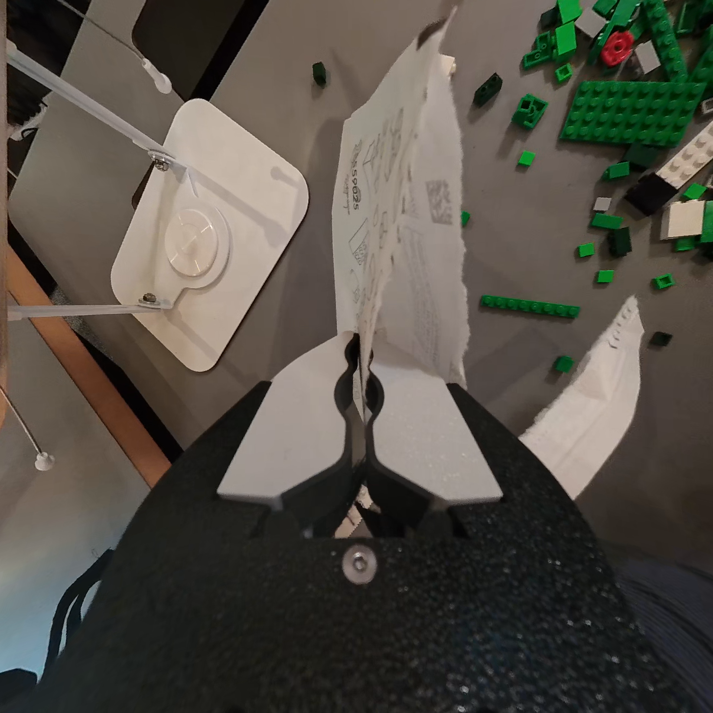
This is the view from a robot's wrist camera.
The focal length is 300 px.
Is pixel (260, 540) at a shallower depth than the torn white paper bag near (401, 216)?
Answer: yes
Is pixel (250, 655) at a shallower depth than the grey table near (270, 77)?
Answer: yes
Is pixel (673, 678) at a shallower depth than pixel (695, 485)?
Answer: yes
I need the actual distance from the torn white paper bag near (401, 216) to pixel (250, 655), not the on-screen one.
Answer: 91 millimetres
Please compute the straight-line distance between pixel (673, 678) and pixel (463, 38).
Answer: 425 millimetres
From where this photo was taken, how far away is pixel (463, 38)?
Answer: 212 millimetres
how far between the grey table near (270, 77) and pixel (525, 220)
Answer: 246 millimetres
